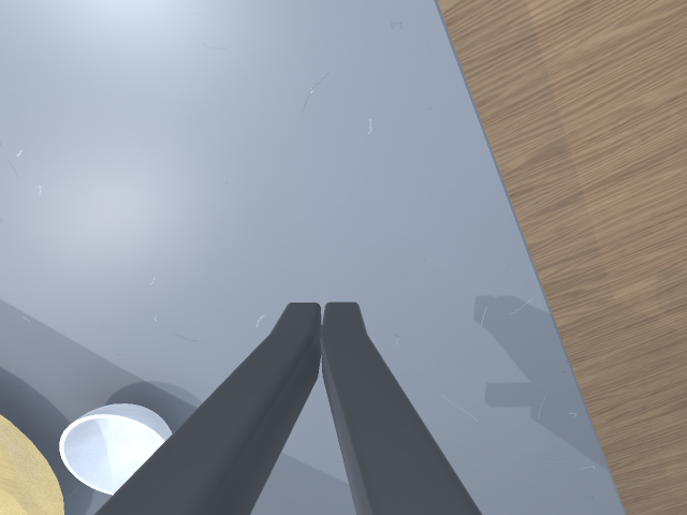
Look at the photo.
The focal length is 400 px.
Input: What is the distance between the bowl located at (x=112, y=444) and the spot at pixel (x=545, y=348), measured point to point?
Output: 332 millimetres.
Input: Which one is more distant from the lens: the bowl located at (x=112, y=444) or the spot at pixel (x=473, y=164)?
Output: The bowl located at (x=112, y=444).
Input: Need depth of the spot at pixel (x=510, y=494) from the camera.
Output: 335 millimetres.
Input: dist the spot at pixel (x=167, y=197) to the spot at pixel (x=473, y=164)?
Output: 182 millimetres.
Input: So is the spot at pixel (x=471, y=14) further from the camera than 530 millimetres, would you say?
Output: Yes.
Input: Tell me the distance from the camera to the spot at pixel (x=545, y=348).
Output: 278 millimetres.
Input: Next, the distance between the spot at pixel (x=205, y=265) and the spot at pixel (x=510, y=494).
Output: 310 millimetres.
